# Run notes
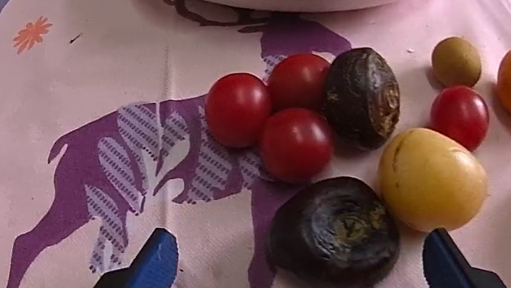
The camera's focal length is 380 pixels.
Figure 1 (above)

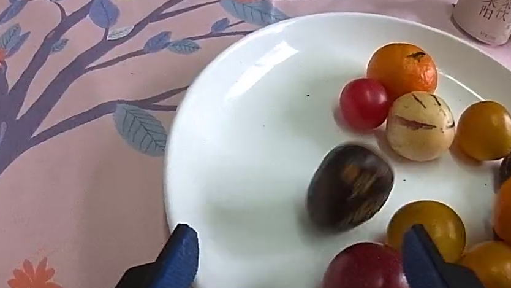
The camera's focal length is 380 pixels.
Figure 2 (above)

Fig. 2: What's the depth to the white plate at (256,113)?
21.5 cm
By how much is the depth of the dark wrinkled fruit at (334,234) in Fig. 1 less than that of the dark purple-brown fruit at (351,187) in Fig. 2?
2.9 cm
